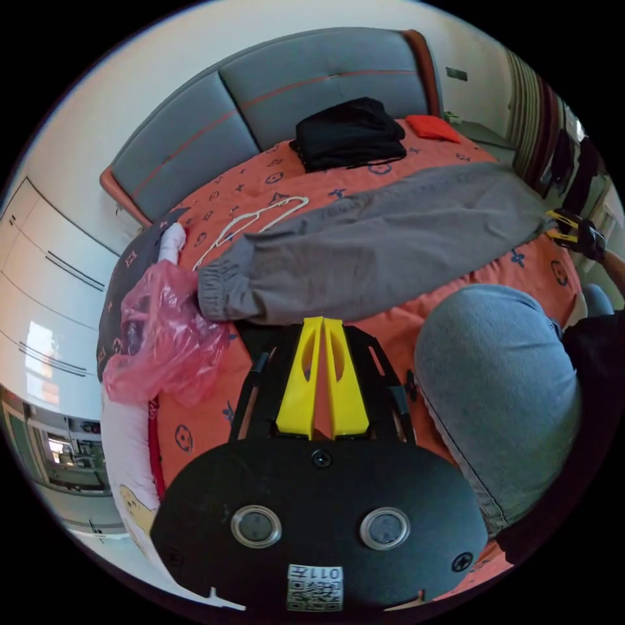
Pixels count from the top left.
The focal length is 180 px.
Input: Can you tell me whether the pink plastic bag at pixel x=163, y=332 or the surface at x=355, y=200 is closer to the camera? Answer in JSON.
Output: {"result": "pink plastic bag at pixel x=163, y=332"}
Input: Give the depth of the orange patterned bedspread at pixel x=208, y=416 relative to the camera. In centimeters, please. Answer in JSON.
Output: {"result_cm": 36.6}
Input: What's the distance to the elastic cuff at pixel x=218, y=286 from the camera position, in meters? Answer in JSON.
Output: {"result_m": 0.365}
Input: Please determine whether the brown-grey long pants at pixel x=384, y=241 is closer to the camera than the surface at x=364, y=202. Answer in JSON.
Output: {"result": true}
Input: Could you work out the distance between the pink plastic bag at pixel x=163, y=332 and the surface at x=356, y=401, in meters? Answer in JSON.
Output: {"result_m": 0.389}
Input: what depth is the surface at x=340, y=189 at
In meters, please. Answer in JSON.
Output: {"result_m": 0.477}
